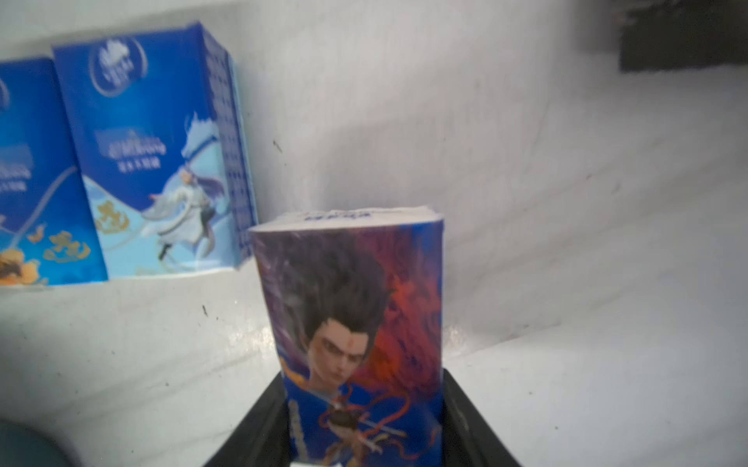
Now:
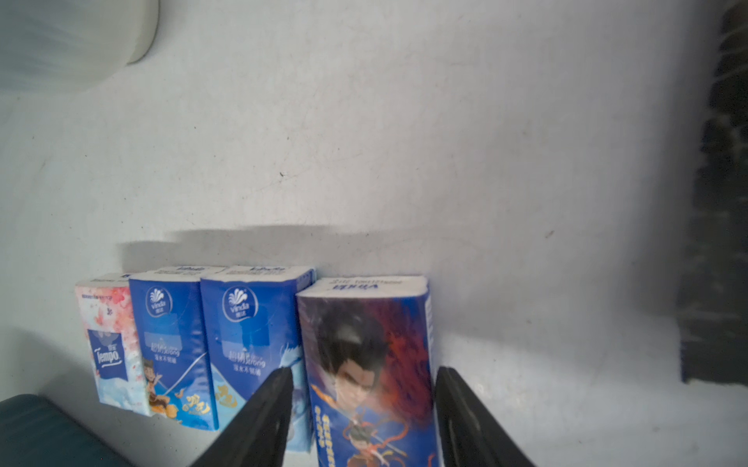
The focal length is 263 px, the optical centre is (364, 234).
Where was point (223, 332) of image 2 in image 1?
[97, 117]
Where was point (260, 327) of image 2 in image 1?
[153, 94]
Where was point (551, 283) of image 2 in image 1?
[501, 31]
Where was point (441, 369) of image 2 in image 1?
on the gripper
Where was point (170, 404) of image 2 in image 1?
[25, 263]
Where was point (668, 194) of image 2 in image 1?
out of view
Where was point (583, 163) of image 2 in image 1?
out of view
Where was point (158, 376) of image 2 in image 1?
[1, 220]
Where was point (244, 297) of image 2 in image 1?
[124, 51]
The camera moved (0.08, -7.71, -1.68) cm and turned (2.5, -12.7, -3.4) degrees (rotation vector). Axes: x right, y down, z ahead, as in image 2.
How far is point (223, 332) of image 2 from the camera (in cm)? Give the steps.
Match in image 1: (97, 117)
Lens distortion: small
Corrected for the turn = (97, 117) rotated by (-2.5, 12.7, 3.4) degrees = (203, 137)
Disparity in y = 137 - 332 = -195 px
Pixels from centre = 137 - 234 = -97 px
Depth = (focal length * move down - pixels from centre * move ahead) / disparity = (263 * (-7.71) - (-97) * (-1.68)) / (-195) = (-2027.73 - 162.96) / (-195) = -2190.69 / (-195) = 11.2 cm
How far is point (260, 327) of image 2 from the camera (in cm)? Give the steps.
Match in image 1: (153, 94)
Lens distortion: small, but non-square pixels can throw off triangulation
Estimated depth ~ 11.2 cm
